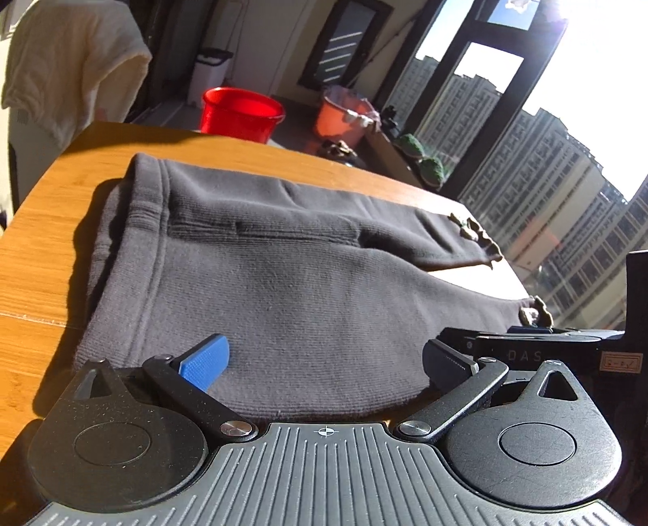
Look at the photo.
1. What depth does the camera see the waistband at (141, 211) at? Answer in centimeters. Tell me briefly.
Maybe 16.4 centimetres.
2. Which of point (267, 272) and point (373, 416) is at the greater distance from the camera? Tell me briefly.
Point (267, 272) lies farther out.
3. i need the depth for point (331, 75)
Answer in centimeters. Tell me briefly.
Maybe 216.1 centimetres.
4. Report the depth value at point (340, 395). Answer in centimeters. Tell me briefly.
I'd estimate 15.6 centimetres.
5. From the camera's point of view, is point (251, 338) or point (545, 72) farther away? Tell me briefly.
The farther one is point (545, 72).
